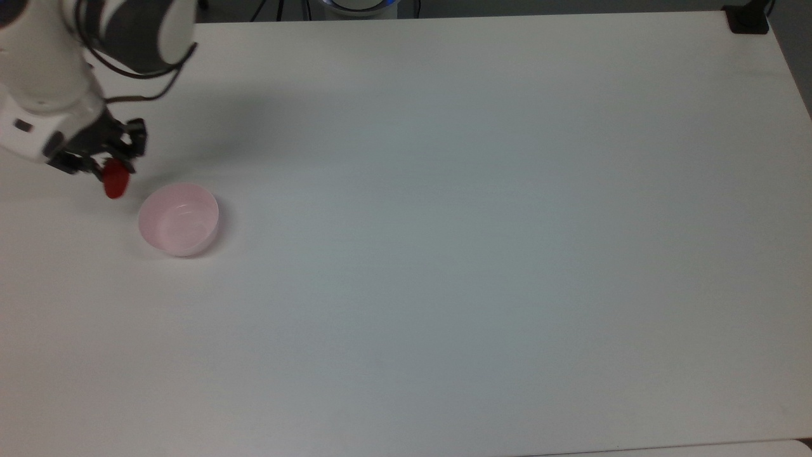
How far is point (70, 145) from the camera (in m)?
0.706
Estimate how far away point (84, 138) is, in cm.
69.9
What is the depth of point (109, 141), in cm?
76.2
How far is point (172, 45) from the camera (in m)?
0.605
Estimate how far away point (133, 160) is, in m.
0.835
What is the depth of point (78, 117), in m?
0.654
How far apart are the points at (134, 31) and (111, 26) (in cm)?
2.7
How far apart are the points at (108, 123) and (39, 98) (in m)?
0.117
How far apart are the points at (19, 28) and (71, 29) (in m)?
0.081
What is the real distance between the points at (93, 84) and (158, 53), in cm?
11.4
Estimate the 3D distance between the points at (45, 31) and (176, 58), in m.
0.122
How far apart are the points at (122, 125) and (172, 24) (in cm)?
23.3
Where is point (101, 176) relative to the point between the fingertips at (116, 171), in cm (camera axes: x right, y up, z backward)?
-1.3, -0.9, 1.7
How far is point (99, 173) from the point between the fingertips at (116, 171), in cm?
2.7
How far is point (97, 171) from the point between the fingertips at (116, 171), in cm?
3.4
